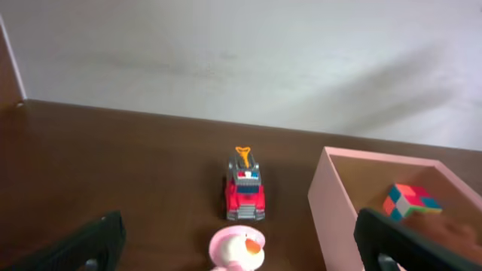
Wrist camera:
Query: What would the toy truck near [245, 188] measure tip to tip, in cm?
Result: Approximately 10.9 cm.
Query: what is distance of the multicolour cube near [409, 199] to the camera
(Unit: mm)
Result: Approximately 369 mm.
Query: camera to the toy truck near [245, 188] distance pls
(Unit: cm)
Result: Approximately 33.7 cm.
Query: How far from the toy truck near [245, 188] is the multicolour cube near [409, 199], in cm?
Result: Approximately 25.4 cm.
